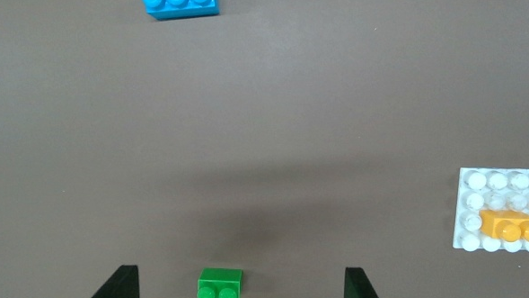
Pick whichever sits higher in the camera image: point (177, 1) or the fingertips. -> Point (177, 1).
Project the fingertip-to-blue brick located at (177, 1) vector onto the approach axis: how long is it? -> ~31.0 cm.
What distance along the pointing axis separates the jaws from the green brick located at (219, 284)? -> ~33.4 cm.
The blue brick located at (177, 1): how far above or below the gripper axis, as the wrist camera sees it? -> Up: 22.1 cm.
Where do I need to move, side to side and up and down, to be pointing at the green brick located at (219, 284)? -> Left: 5.7 cm; down: 17.8 cm.
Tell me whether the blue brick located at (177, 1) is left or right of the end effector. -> Left.
